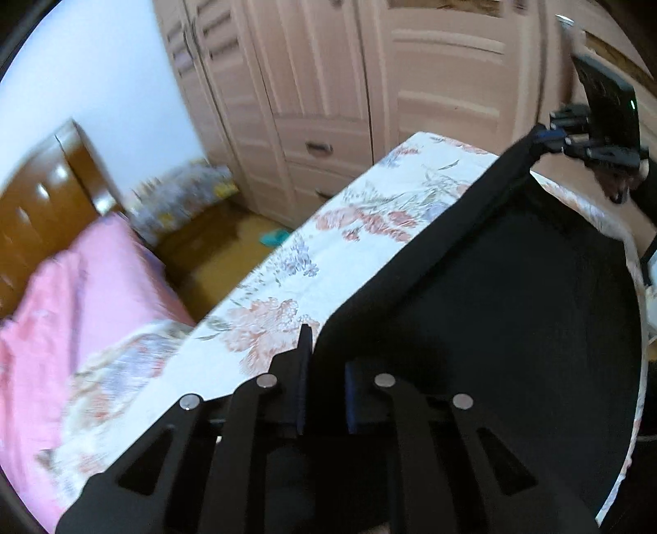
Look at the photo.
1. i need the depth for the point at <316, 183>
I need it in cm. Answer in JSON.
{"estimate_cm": 87.2}
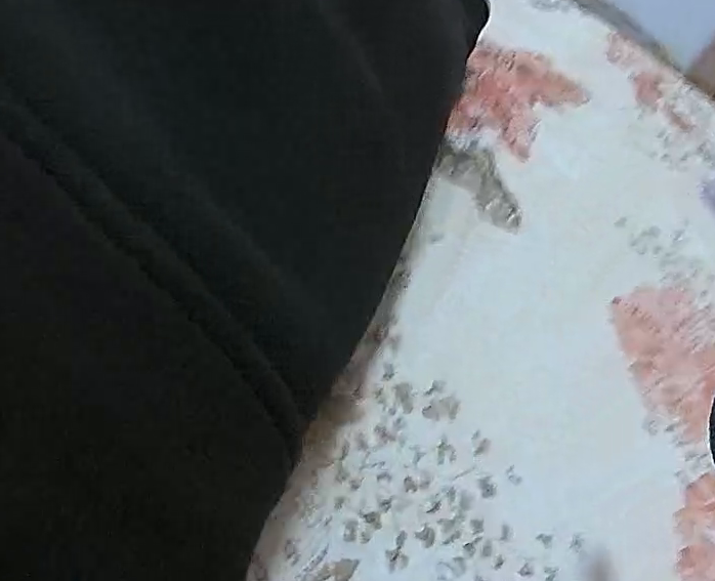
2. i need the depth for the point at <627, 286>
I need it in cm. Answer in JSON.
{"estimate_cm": 23.2}
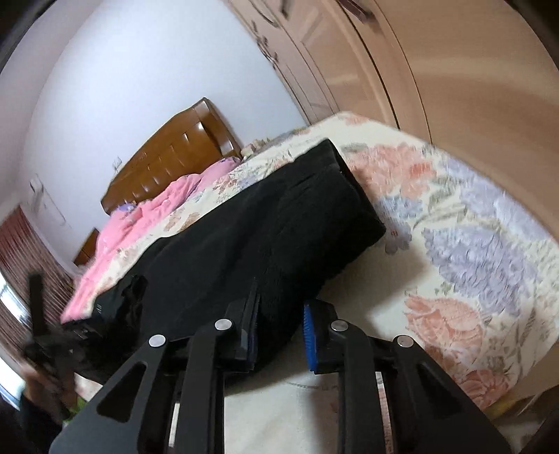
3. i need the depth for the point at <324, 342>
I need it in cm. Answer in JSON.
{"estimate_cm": 7.1}
